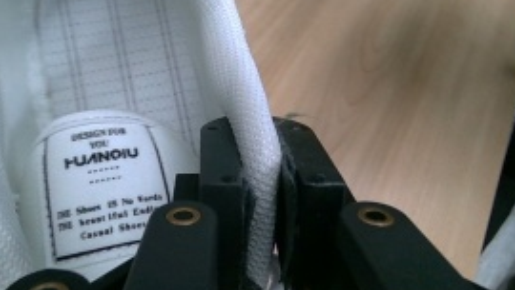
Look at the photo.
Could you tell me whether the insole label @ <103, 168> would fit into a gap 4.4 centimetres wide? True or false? True
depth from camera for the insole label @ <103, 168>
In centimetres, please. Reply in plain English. In this image, the depth of the insole label @ <103, 168> is roughly 10.8 centimetres.
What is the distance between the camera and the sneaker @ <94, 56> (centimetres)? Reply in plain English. The camera is separated from the sneaker @ <94, 56> by 15.7 centimetres.
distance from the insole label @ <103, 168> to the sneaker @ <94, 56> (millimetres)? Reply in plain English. The sneaker @ <94, 56> lies at a distance from the insole label @ <103, 168> of about 65 millimetres.
